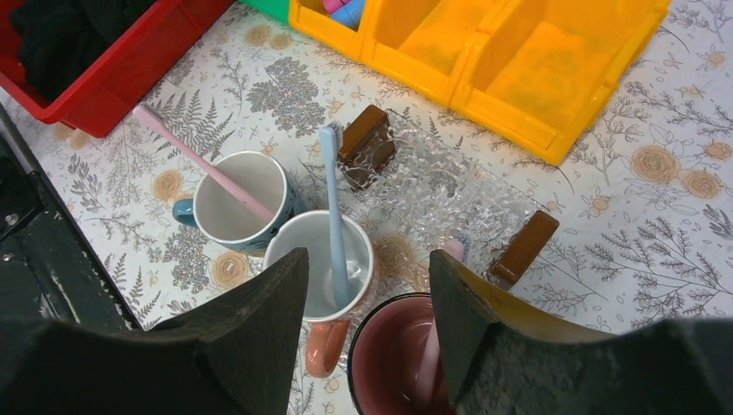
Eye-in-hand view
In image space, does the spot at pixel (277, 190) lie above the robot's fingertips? Yes.
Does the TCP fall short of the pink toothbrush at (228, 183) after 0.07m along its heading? yes
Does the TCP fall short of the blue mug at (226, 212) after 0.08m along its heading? yes
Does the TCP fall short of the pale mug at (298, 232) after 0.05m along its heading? yes
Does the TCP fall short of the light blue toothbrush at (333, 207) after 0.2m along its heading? no
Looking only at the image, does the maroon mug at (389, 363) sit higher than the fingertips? No.
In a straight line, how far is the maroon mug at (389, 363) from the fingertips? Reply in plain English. The gap from the gripper tips to the maroon mug at (389, 363) is around 13.1cm.
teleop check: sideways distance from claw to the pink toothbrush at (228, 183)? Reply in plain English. The lateral move that lines the hand up with the pink toothbrush at (228, 183) is 12.0cm to the left.
